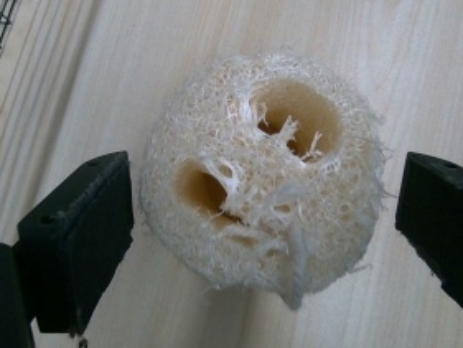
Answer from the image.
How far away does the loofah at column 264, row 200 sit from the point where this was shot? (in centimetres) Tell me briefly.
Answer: The range from the camera to the loofah at column 264, row 200 is 8.3 centimetres.
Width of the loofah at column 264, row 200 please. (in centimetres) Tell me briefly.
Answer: The width across the loofah at column 264, row 200 works out to 5.8 centimetres.
